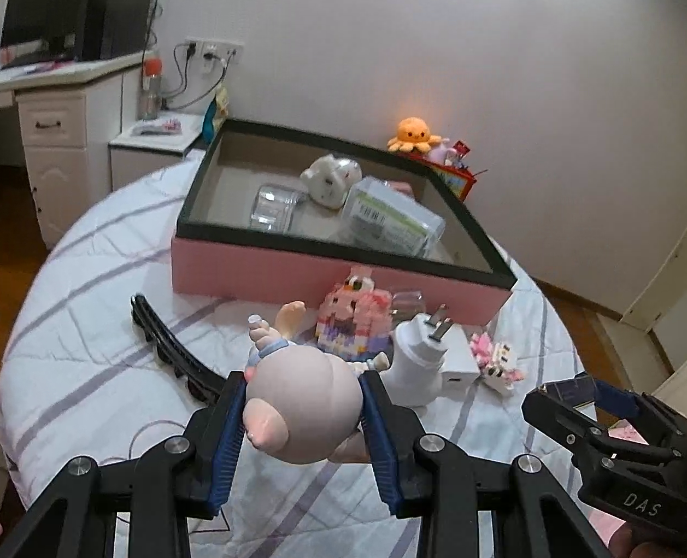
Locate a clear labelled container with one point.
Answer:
(391, 216)

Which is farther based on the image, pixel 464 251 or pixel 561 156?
pixel 561 156

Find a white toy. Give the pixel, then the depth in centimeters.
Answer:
[330,180], 33.6 centimeters

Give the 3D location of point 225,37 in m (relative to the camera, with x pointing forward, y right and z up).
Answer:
(1.028, -0.427, 0.971)

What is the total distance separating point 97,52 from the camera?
2.317ft

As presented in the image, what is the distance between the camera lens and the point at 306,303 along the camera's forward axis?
0.802 ft

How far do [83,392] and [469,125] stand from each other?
162.2 cm

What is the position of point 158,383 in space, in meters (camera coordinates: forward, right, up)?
(0.161, -0.102, -0.059)

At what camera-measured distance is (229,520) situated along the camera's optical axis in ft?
0.40

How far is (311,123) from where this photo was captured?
131.9cm

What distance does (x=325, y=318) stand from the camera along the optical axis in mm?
220

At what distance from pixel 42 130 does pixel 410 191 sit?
3.672 feet

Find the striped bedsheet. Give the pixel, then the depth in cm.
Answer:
[101, 350], 15.9 cm

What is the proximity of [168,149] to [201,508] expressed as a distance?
116.2 cm

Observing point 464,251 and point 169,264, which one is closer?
point 169,264

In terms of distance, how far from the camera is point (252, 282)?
0.735 ft

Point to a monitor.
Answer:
[41, 22]

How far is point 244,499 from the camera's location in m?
0.13

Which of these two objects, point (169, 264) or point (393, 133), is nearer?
point (169, 264)

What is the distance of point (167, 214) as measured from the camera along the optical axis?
0.891 ft

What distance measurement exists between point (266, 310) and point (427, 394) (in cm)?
12.4

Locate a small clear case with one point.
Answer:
(273, 205)
